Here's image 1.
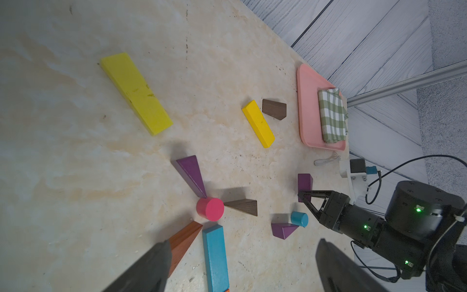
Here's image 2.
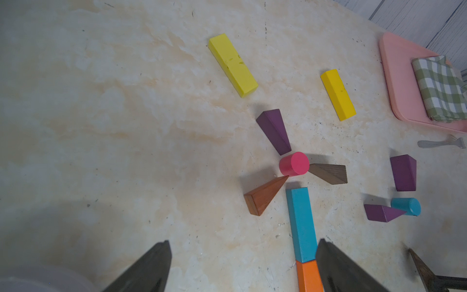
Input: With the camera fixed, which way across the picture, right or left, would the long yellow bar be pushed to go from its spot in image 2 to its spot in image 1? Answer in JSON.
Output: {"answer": "left"}
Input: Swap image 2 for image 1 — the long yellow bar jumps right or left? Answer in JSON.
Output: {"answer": "left"}
